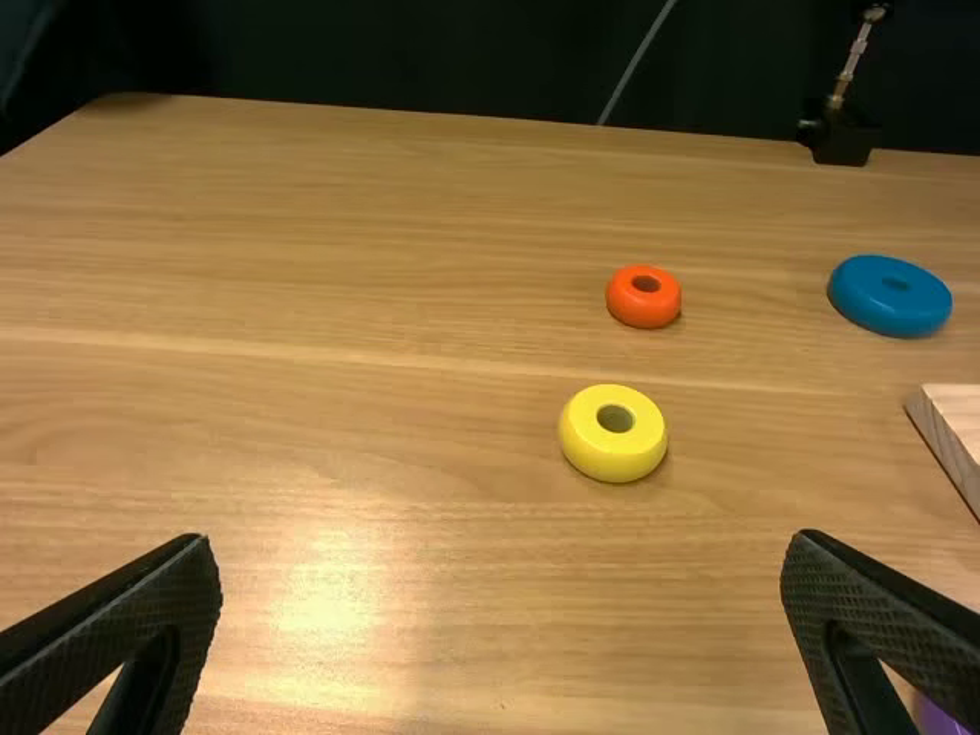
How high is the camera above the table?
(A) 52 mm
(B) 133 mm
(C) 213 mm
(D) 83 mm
(C) 213 mm
